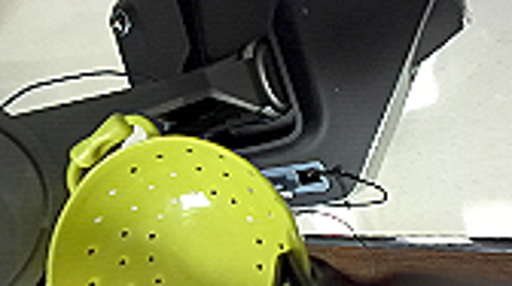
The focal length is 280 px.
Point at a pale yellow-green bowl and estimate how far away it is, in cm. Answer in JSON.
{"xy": [175, 217], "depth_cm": 15.9}
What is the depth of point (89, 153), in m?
0.175
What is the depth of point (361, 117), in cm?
40.4
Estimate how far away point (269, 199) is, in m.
0.143
